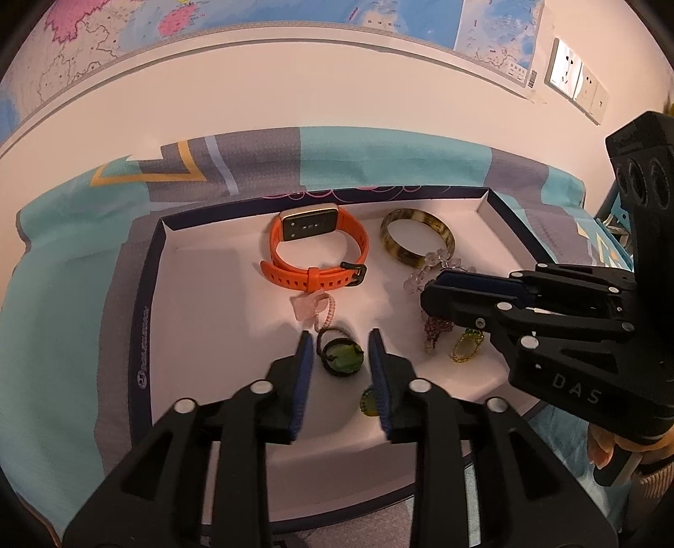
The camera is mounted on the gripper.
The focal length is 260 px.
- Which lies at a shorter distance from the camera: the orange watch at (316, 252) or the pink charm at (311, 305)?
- the pink charm
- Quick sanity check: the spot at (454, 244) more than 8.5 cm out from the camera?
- yep
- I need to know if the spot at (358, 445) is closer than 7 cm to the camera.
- nope
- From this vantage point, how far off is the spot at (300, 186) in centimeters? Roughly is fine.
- 26 cm
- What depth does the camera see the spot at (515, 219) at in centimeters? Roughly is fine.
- 20 cm
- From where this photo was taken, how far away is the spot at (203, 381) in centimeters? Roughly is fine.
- 11 cm
